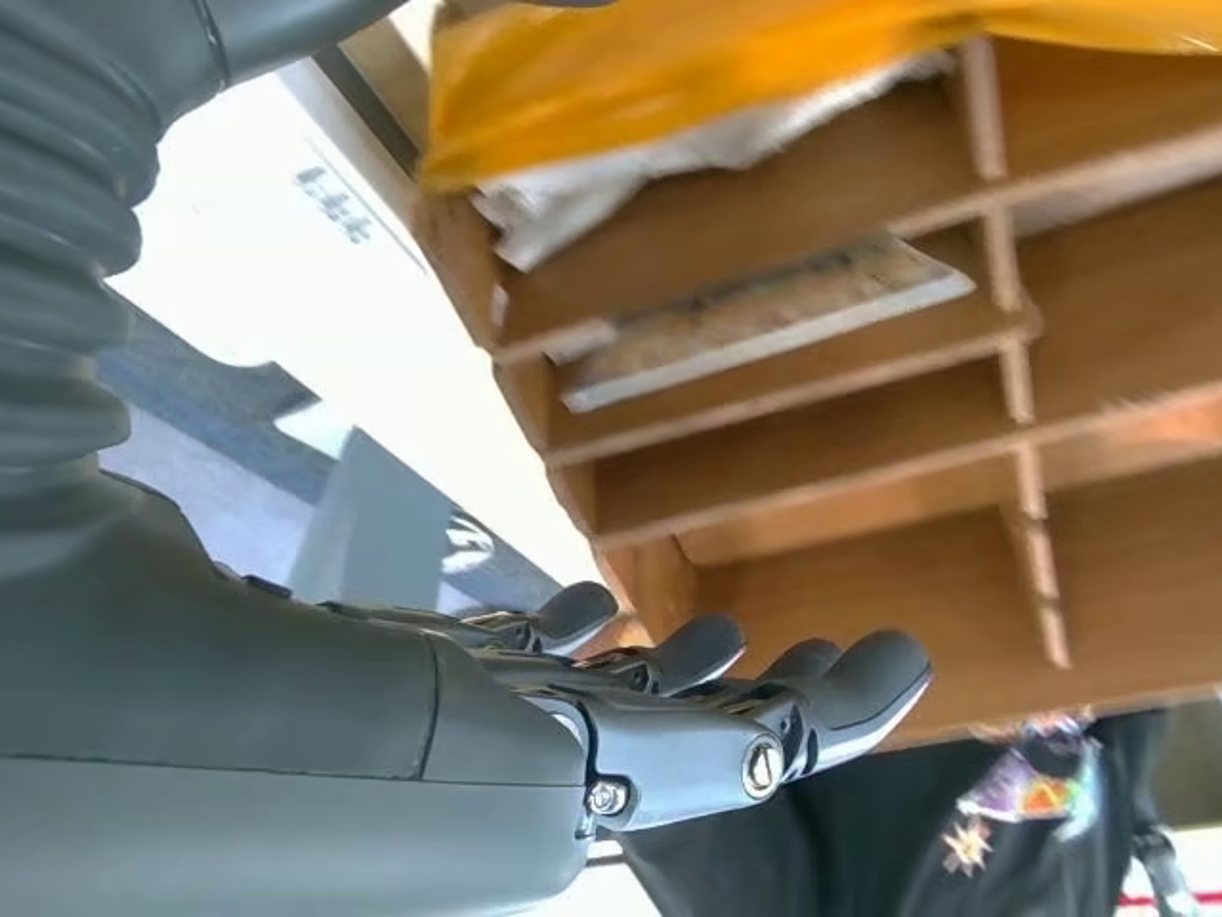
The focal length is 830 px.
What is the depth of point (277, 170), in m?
0.190
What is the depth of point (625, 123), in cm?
15.0
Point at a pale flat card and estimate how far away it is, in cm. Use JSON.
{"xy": [766, 323], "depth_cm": 16.1}
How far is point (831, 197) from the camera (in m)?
0.155
